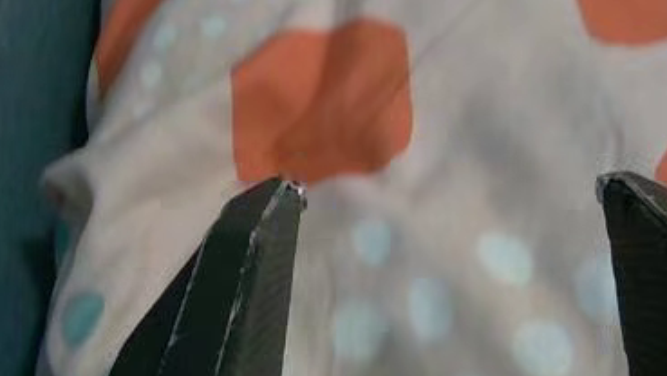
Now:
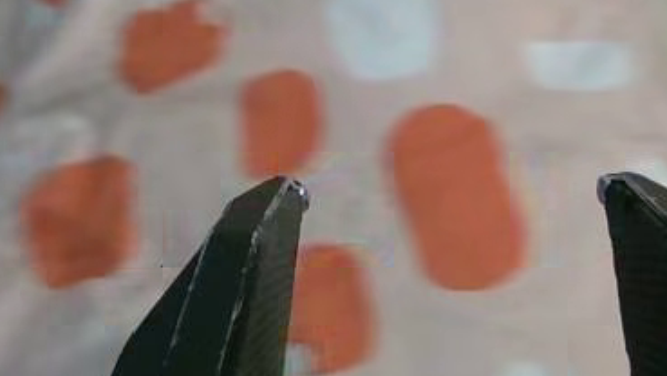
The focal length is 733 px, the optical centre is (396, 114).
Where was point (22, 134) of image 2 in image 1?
[227, 0]
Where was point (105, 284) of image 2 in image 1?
[370, 183]
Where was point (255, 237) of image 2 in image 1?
on the gripper
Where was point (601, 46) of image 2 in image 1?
out of view
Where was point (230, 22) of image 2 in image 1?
out of view
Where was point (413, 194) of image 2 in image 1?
out of view
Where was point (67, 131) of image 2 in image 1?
out of view
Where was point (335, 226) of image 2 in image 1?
out of view
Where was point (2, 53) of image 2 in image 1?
out of view
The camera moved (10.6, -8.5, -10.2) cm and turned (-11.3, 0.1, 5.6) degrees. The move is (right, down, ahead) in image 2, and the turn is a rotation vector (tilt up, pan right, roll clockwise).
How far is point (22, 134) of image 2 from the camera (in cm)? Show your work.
Same point in image 1: (227, 0)
Lens distortion: small
With the camera's turn undone = (227, 0) rotated by (11.3, -0.1, -5.6) degrees = (199, -136)
Parallax in y = -136 - 134 = -270 px
Pixels from centre = -136 - 114 = -250 px
Depth = (focal length * move down - pixels from centre * move ahead) / parallax = (733 * (-8.5) - (-250) * (-10.2)) / (-270) = (-6230.5 - 2550) / (-270) = -8780.5 / (-270) = 32.5 cm
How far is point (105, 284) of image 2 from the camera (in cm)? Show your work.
Same point in image 1: (370, 183)
Lens distortion: small
With the camera's turn undone = (370, 183) rotated by (11.3, -0.1, -5.6) degrees = (368, 40)
Parallax in x = 368 - 105 = 263 px
Pixels from centre = 368 - 396 = -28 px
Depth = (focal length * move right - pixels from centre * move ahead) / parallax = (733 * 10.6 - (-28) * (-10.2)) / 263 = (7769.8 - 285.6) / 263 = 7484.2 / 263 = 28.5 cm
